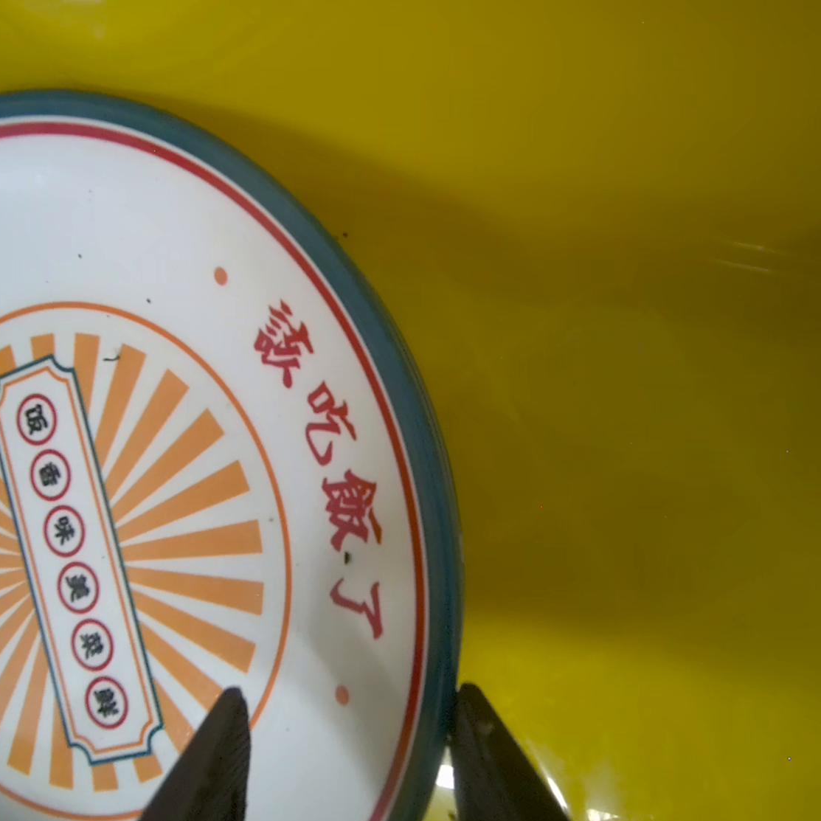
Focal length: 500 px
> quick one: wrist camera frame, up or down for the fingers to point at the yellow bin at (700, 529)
Up.
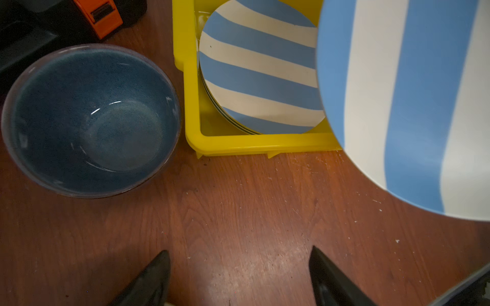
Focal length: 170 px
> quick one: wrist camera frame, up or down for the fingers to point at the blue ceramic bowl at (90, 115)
Up.
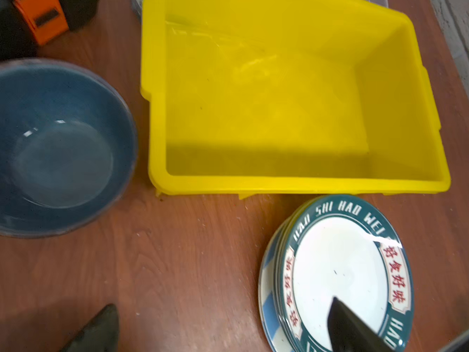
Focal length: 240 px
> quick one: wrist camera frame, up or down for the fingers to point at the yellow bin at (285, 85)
Up.
